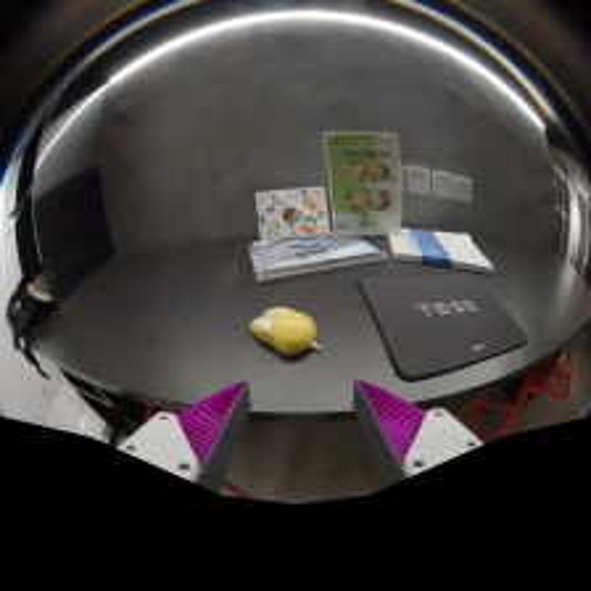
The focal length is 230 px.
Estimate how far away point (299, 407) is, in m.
0.222
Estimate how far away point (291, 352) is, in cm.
28.2
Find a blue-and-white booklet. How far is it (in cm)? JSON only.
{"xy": [441, 249], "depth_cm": 52.0}
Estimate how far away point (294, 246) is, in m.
0.594
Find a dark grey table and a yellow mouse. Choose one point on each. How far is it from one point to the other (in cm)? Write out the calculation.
Dark grey table: at (159, 312), depth ~ 38.6 cm
Yellow mouse: at (283, 331), depth ~ 28.0 cm
Difference in the image plane ~ 24.6 cm
Depth difference = 38.6 - 28.0 = 10.6 cm
Straight-line distance = sqrt(difference in the image plane**2 + depth difference**2) = sqrt(24.6**2 + 10.6**2) = 26.8 cm
